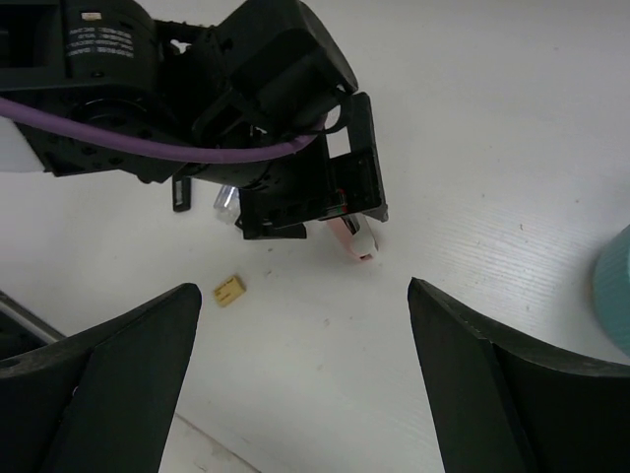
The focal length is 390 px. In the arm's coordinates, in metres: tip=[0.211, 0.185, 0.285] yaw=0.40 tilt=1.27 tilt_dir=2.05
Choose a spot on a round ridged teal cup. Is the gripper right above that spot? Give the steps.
Round ridged teal cup: pixel (611, 283)
Going straight down, the gripper lands at: (384, 356)
Gap right in the image ≈ 0.187 m
Gap up in the image ≈ 0.041 m
Image right, in the arm's axes = (cos(yaw), sin(yaw)) = (cos(0.40), sin(0.40)) = (0.921, 0.389)
Image up, in the arm's axes = (-sin(yaw), cos(yaw)) = (-0.389, 0.921)
Move = gap right × image right + gap up × image up = 0.187 × (0.921, 0.389) + 0.041 × (-0.389, 0.921) = (0.156, 0.111) m
Target = tip + move = (0.211, 0.185) + (0.156, 0.111) = (0.367, 0.296) m
Distance to move = √(0.156² + 0.111²) = 0.191 m
Lined up (within 0.02 m)? 0.191 ≥ 0.02, so no
